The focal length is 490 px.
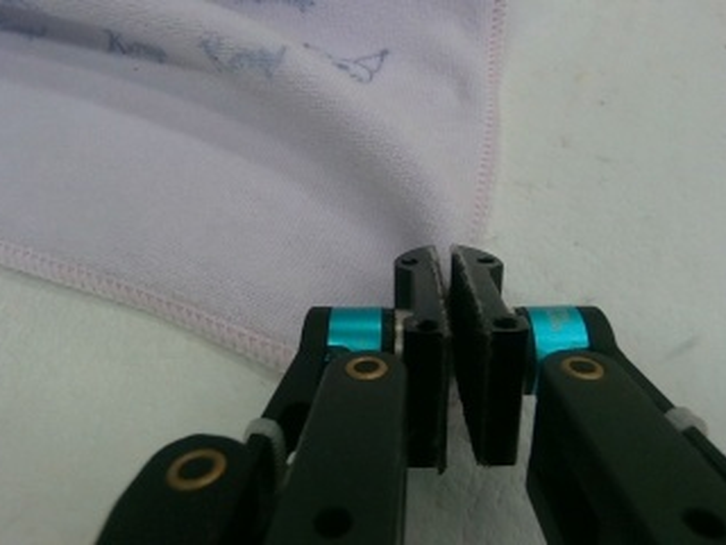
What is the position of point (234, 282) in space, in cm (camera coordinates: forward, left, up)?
(10.7, 2.7, -0.2)

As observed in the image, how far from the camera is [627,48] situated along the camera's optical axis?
0.159 metres

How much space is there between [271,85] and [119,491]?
0.371 feet

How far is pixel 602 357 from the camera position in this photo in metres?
0.070

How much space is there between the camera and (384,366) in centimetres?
7.1

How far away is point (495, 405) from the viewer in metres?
0.076

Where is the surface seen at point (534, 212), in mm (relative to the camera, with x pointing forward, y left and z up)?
(126, -45, 16)

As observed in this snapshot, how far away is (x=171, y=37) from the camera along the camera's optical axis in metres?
0.156

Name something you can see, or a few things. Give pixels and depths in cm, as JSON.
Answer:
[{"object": "towel", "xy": [196, 146], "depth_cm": 14.2}]

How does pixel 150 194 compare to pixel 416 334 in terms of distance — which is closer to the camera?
pixel 416 334

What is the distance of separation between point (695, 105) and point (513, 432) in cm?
12.7

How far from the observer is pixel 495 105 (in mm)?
145

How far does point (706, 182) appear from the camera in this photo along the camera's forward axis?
0.419 ft

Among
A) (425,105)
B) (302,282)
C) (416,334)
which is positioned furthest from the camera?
(425,105)

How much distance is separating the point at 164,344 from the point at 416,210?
0.216ft

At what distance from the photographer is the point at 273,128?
0.147 metres

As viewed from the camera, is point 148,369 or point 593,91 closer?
point 148,369

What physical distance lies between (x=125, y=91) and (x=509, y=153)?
0.387 feet
